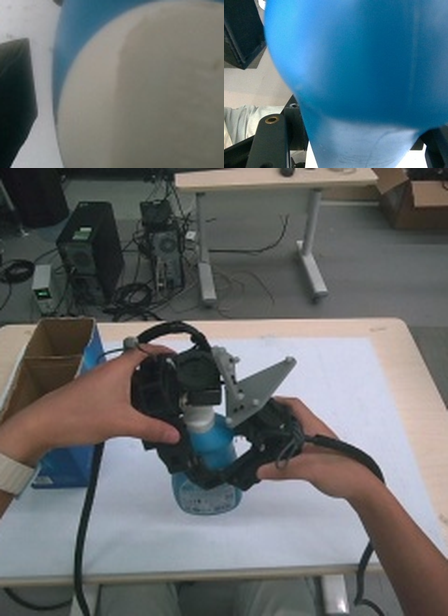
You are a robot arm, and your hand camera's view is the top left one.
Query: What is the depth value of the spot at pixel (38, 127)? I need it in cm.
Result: ~35.3 cm
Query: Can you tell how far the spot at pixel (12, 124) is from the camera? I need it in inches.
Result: ~4.5 in
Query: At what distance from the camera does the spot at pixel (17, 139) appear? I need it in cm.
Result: ~12.0 cm
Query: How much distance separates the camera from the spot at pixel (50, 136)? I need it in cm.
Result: ~35.3 cm
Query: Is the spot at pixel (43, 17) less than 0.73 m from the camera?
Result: yes
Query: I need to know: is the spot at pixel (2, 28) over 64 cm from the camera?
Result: no
